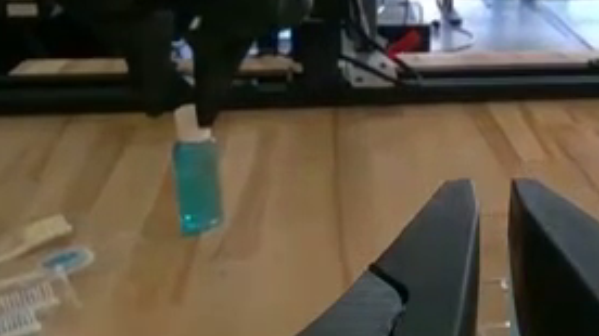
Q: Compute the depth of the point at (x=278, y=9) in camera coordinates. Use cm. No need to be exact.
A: about 41 cm
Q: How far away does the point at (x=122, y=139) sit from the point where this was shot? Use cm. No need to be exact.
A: about 69 cm
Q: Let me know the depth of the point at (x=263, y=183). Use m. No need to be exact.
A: about 0.59 m
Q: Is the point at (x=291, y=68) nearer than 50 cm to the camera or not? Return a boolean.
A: false
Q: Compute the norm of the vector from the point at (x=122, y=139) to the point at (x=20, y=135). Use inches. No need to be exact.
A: about 4 in
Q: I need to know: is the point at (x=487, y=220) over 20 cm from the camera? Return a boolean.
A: true
